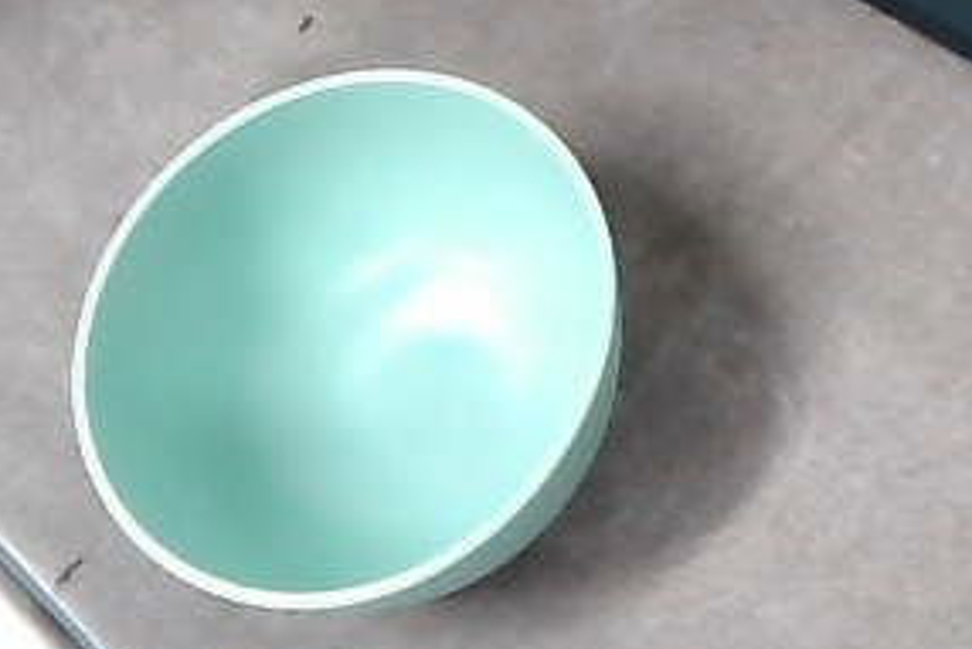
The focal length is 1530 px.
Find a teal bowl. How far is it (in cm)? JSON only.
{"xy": [351, 327], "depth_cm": 37.2}
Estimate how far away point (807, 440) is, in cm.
34.0
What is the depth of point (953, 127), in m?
0.354
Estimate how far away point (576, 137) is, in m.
0.383
